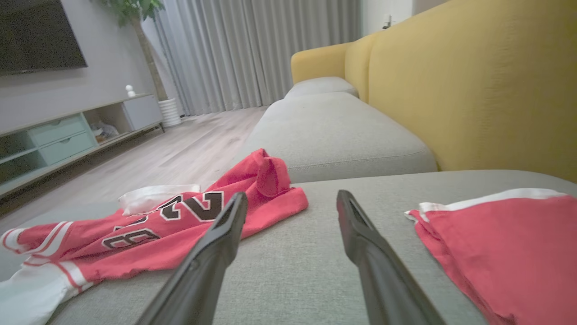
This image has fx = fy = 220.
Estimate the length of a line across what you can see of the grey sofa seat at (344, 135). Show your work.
Actual size: about 49.8 cm
Opposite edges: (245, 143), (407, 130)
Apparent size = sqrt((407 - 245)^2 + (143 - 130)^2) = 163 px
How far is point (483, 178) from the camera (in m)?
0.35
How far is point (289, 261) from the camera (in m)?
0.23
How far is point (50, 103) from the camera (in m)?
1.89
